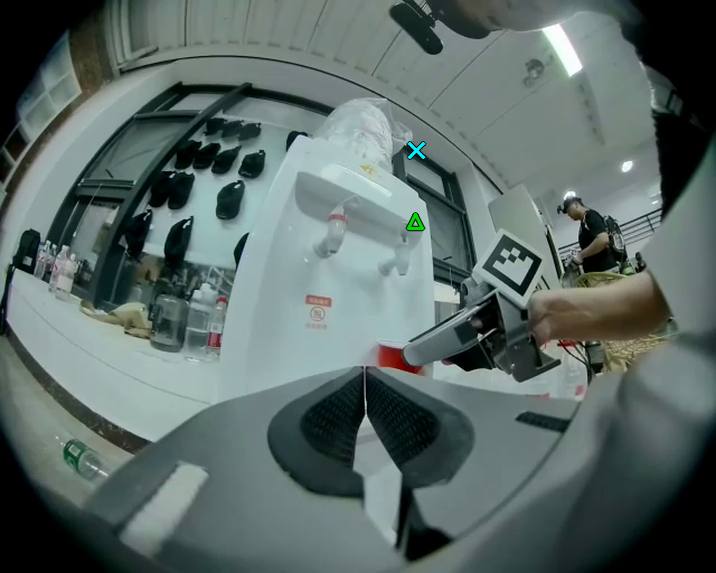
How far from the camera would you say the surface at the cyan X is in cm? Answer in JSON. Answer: {"value_cm": 165.9}
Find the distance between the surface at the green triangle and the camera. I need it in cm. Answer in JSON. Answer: {"value_cm": 30.3}
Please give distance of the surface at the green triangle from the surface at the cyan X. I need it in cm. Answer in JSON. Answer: {"value_cm": 208.4}
